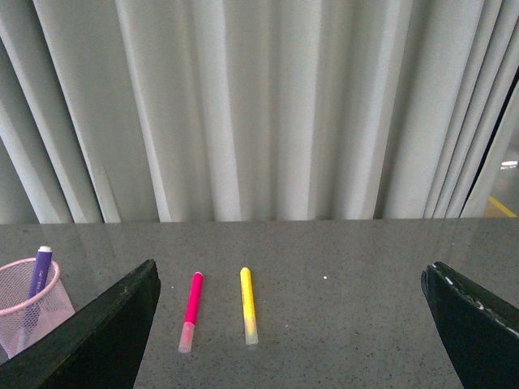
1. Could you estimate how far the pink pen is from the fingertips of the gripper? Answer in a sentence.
Distance is 37.0 centimetres.
